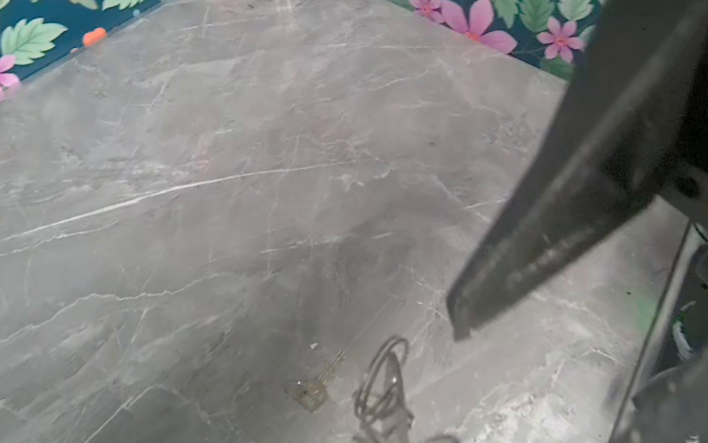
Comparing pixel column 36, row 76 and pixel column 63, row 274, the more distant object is pixel column 36, row 76.
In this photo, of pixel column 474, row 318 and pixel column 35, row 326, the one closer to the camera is pixel column 474, row 318.
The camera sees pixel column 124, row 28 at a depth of 70.6 cm.
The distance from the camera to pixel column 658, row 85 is 9.9 cm.
